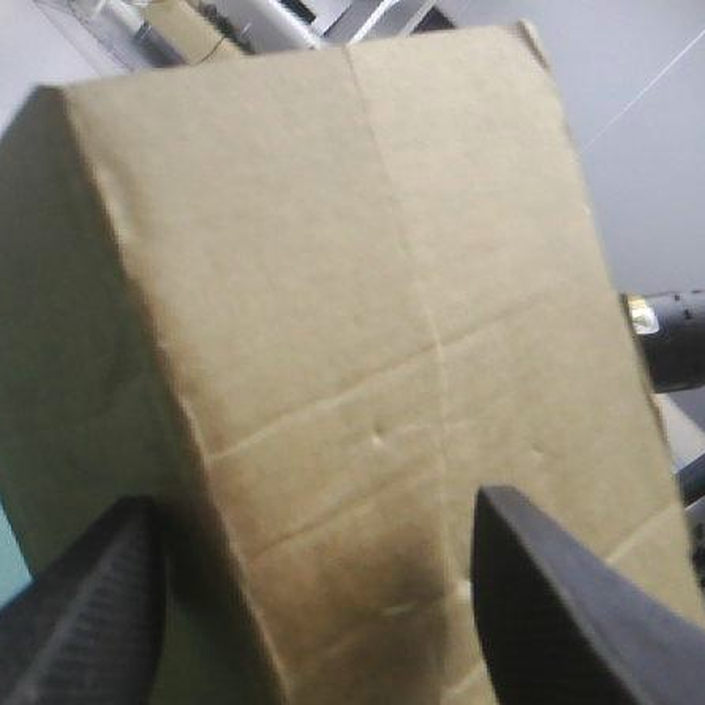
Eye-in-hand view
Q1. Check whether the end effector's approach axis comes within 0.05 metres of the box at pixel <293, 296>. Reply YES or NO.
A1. YES

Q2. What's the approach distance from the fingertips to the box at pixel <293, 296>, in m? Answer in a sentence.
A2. For the fingertips to be even with the box at pixel <293, 296>, the arm must advance 0.013 metres.

